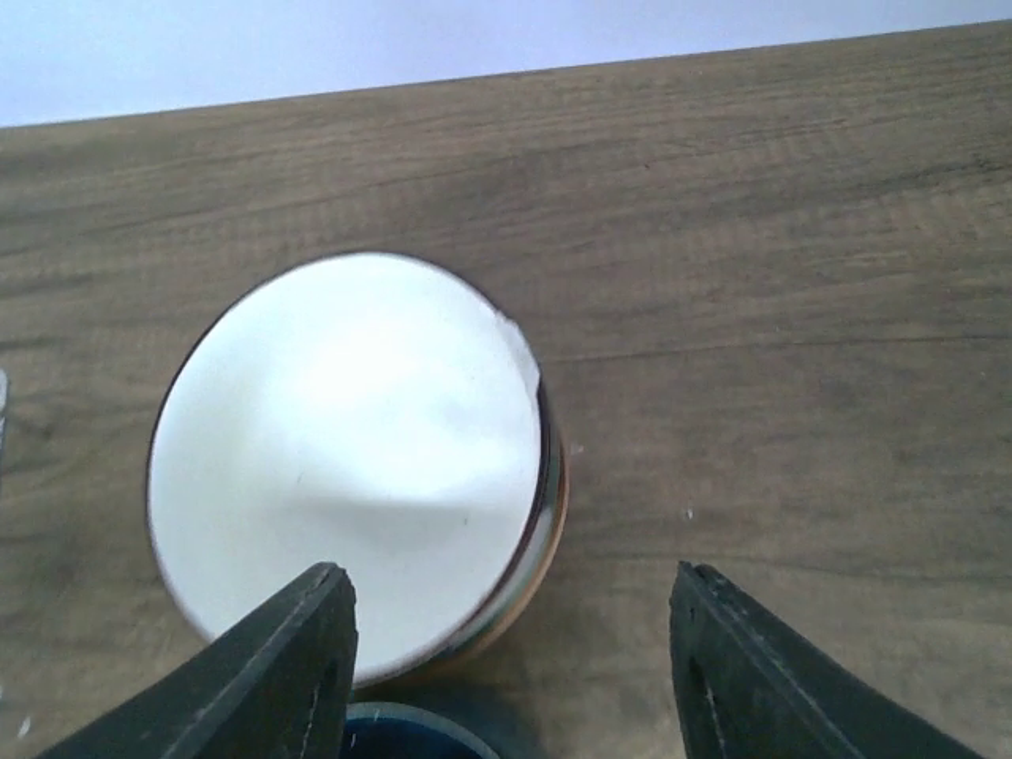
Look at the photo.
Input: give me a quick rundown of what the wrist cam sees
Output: A wood-grain surface fills most of the view, with a round white-topped object sitting left of center. Two black gripper fingers reach in from the bottom, and part of a dark blue round item shows at the bottom edge. A pale strip runs along the top of the picture.
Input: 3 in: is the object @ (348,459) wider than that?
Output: Yes.
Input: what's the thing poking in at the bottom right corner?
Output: It's one of the gripper's black ribbed fingers.
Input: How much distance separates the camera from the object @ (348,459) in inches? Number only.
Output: 6.6
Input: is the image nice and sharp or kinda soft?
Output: It's a bit soft, with fine detail smeared.
